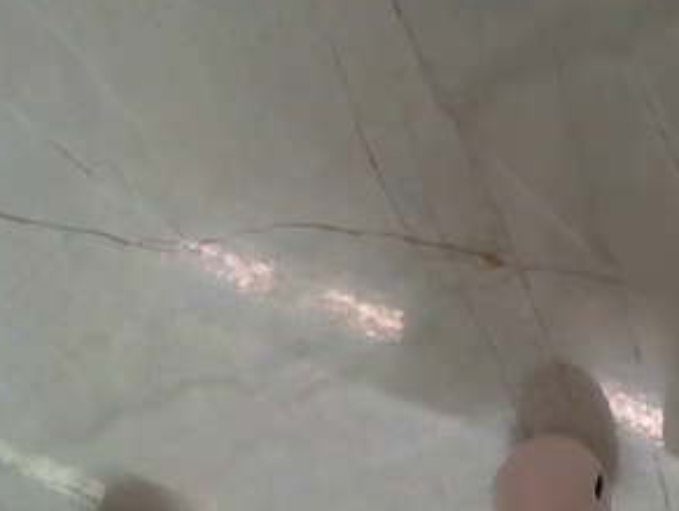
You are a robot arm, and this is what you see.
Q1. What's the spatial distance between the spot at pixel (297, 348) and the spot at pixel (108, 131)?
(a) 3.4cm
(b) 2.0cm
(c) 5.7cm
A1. a

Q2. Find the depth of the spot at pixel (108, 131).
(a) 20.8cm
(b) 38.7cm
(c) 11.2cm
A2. c

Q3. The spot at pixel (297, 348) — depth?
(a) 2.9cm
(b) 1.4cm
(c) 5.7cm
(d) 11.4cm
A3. d

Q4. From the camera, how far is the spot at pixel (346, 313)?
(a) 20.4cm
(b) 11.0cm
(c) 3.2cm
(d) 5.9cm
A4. b

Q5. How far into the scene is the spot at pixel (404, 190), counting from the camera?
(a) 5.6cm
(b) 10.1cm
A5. b

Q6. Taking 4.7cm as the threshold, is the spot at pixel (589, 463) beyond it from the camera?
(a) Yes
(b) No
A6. a

